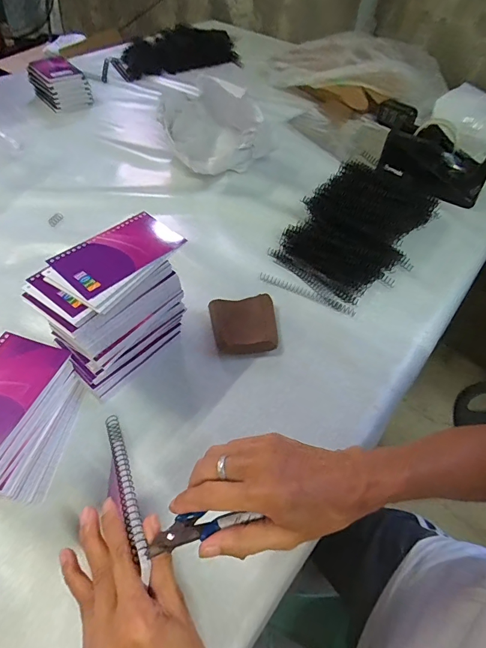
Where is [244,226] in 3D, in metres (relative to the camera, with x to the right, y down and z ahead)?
(0.003, -0.176, 0.695)

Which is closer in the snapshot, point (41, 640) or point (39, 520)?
point (41, 640)

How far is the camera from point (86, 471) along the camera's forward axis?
0.408m

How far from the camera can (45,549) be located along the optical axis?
356mm

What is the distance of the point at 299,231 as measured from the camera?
64.4 centimetres

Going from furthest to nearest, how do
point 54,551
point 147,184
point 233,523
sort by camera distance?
1. point 147,184
2. point 54,551
3. point 233,523

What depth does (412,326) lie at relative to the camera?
554mm

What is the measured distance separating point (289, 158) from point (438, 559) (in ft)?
2.501

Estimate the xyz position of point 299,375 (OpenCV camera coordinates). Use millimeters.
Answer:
(72, 65, 491)

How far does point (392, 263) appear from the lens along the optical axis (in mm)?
616

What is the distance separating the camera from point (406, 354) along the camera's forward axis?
1.717ft

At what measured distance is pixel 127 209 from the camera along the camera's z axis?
0.715m

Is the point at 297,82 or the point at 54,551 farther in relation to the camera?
the point at 297,82

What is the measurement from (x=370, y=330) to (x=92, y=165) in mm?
630

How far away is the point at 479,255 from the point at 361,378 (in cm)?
38.8

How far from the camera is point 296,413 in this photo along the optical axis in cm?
45.9

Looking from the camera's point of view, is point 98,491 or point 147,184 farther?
point 147,184

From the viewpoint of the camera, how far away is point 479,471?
1.098 feet

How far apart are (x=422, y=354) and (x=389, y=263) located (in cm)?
16.4

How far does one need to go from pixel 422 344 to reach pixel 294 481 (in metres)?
0.358

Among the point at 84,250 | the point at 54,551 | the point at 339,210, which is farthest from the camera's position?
the point at 339,210

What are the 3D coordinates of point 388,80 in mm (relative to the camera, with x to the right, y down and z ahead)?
(362, -605, 957)

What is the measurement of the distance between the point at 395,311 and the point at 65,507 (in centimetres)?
48.2
